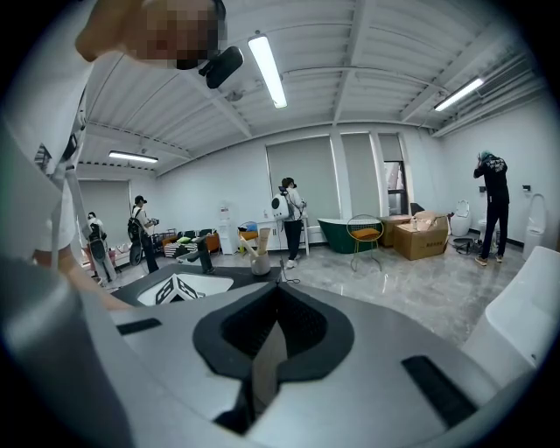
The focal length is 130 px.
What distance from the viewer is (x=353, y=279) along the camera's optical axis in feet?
4.822

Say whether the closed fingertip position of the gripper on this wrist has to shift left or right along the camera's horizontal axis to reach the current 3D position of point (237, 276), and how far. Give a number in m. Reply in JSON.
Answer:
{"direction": "left", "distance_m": 0.189}

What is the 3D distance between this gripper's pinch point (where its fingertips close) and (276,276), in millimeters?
461

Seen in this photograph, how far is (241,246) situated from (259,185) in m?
1.557

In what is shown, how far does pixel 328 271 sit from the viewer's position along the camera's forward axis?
179.2cm

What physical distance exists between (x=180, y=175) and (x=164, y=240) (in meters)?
2.035

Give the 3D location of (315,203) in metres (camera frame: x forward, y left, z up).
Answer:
(2.928, -0.804, 0.368)

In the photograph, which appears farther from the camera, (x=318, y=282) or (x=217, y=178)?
(x=217, y=178)

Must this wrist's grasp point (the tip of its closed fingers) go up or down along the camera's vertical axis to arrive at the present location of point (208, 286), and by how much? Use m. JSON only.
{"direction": "down", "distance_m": 0.239}

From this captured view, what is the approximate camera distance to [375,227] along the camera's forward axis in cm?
200.8

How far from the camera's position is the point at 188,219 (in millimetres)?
3521

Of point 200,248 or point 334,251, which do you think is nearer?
point 200,248

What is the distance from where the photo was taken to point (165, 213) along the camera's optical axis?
3.687 m

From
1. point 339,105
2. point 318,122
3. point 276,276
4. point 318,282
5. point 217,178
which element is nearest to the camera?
point 276,276

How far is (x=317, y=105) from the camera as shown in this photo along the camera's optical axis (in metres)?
2.006

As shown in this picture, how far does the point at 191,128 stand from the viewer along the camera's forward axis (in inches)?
81.56

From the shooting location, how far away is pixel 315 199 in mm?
2915

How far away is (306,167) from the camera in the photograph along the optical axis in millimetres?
2860

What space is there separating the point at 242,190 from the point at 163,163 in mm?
2888

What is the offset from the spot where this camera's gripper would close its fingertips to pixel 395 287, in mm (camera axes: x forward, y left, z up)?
(994, -1308, -709)

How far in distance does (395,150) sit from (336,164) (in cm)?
168.5

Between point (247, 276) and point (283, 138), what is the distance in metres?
3.087

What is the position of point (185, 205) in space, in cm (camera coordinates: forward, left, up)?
(348.3, 283.2, 43.5)

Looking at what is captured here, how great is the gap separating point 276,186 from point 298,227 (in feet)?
4.374

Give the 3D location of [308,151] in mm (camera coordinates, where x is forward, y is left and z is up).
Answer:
(2803, -652, 1557)

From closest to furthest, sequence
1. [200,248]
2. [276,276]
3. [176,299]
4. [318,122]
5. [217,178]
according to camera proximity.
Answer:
[176,299] < [276,276] < [200,248] < [318,122] < [217,178]

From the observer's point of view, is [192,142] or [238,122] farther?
[192,142]
